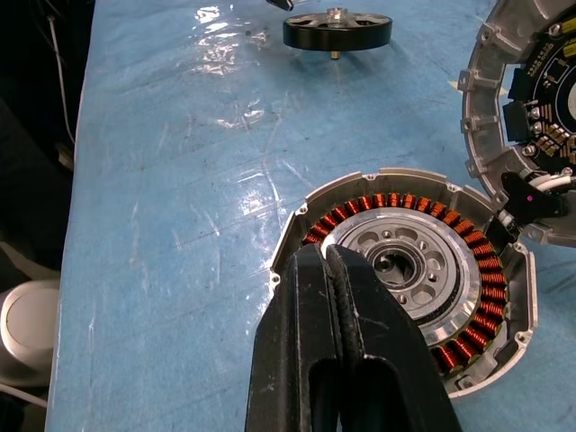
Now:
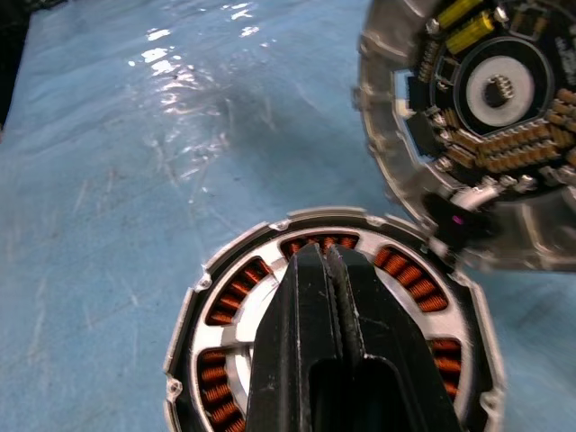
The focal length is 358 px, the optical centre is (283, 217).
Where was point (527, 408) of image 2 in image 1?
[544, 351]
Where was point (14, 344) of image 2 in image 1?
[117, 252]
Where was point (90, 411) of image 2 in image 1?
[184, 310]
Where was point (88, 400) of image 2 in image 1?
[182, 302]
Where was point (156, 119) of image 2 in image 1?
[231, 74]
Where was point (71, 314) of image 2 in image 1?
[162, 235]
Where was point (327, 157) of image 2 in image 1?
[392, 128]
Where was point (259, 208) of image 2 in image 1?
[328, 167]
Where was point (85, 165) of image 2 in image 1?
[166, 109]
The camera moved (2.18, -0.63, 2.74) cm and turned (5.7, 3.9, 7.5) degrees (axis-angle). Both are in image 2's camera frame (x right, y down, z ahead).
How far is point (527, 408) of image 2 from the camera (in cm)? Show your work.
Match in image 1: (544, 351)
Lens distortion: small
Corrected for the turn = (544, 351) rotated by (-5.7, -3.9, -7.5) degrees = (534, 352)
Parallax in y = 352 − 408 = -56 px
Pixels from centre = 352 − 217 = 135 px
Depth = (focal length × move down − pixels from centre × move ahead) ÷ parallax = (358 × (-0.63) − 135 × 2.74) ÷ (-56) = (-225.54 − 369.9) ÷ (-56) = -595.44 ÷ (-56) = 10.6 cm
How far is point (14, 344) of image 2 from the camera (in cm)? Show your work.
Match in image 1: (117, 252)
Lens distortion: small
Corrected for the turn = (117, 252) rotated by (-5.7, -3.9, -7.5) degrees = (92, 315)
Parallax in x = 92 − 14 = 78 px
Pixels from centre = 92 − 283 = -191 px
Depth = (focal length × move right − pixels from centre × move ahead) ÷ parallax = (358 × 2.18 − (-191) × 2.74) ÷ 78 = (780.44 − (-523.34)) ÷ 78 = 1303.78 ÷ 78 = 16.7 cm
